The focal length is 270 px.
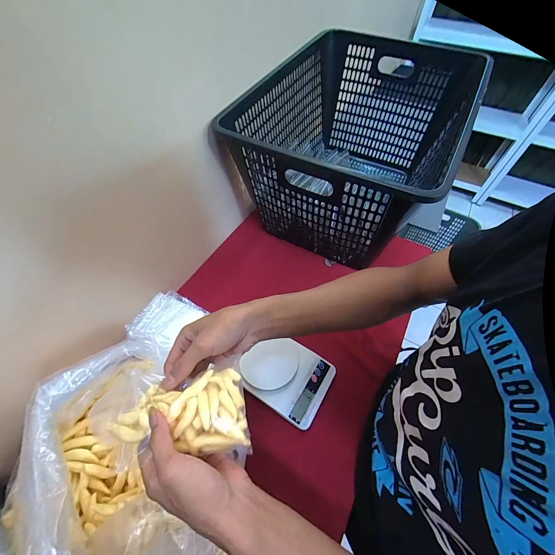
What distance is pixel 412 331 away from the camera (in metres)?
0.539

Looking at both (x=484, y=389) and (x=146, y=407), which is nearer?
(x=484, y=389)

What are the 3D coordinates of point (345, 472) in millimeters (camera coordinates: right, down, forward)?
(112, 321, 438)

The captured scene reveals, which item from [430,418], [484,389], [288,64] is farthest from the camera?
[288,64]

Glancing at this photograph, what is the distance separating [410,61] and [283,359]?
0.844m

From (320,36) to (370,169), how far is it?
15.65 inches

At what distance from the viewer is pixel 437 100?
74.2 cm

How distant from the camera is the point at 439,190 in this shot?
38.2 cm

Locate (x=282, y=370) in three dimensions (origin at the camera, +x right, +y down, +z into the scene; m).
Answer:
(0.009, 0.176, 0.503)

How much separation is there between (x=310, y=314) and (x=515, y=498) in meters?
0.226

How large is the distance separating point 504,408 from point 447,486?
0.279ft

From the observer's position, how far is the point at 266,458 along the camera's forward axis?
441 millimetres

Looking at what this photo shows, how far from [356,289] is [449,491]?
220mm

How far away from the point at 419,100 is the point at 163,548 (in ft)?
3.483

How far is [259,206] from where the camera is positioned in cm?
65.6

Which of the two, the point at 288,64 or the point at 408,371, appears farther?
the point at 288,64

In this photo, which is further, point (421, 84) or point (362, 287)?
point (421, 84)

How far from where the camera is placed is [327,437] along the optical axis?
458mm

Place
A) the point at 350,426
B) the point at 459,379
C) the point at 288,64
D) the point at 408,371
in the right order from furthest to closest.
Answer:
the point at 288,64, the point at 350,426, the point at 408,371, the point at 459,379

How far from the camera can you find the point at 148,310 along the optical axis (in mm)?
530

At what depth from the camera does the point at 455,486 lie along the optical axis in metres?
0.208

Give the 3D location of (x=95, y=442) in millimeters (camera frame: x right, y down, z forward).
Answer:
(-243, 221, 356)

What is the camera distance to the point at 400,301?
37.5 centimetres
